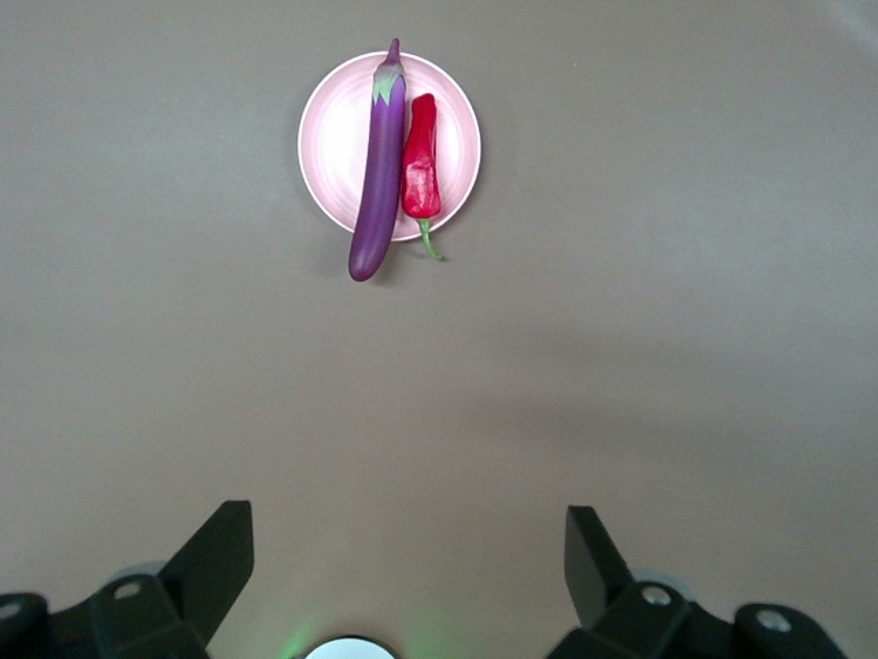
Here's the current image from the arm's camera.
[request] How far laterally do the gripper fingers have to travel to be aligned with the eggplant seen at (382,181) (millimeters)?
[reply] left: 53
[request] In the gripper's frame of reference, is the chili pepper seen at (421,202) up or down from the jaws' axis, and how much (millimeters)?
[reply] up: 167
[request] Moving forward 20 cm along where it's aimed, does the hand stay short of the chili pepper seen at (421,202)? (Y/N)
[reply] Y
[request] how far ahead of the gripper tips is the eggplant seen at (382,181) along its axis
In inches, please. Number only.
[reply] 15.8
